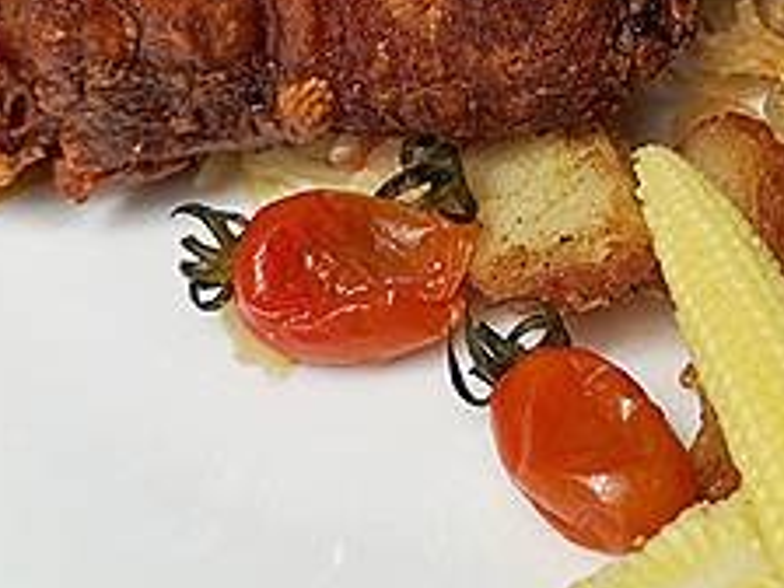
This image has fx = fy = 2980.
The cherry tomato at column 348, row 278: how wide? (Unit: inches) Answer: 1.0 in wide.
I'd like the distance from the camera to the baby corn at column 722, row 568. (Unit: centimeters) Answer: That's 39.2 cm.
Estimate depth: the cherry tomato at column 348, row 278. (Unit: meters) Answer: 0.433 m or so.
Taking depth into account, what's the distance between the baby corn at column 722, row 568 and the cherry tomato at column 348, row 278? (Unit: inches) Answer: About 2.9 in apart.
